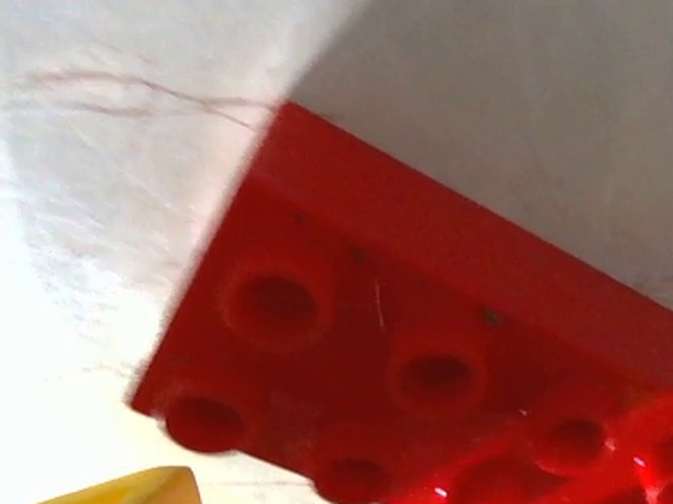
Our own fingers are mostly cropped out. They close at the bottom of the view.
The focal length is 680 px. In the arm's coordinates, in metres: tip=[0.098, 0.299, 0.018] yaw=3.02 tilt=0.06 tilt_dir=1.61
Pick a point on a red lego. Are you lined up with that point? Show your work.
Red lego: pixel (449, 365)
Where the gripper would land: (451, 501)
Offset right in the image: about 0.000 m
Offset up in the image: about 0.032 m
Image right, in the arm's axes = (cos(yaw), sin(yaw)) = (cos(3.02), sin(3.02)) = (-0.993, 0.121)
Image up, in the arm's axes = (-sin(yaw), cos(yaw)) = (-0.121, -0.993)
Move = offset right * image right + offset up * image up = 0.000 * (-0.993, 0.121) + 0.032 * (-0.121, -0.993) = (-0.004, -0.032) m
Target = tip + move = (0.098, 0.299) + (-0.004, -0.032) = (0.094, 0.267) m
Distance to move = sqrt((-0.004)^2 + (-0.032)^2) = 0.032 m
Lined up (within 0.02 m)? 0.032 >= 0.02, so no
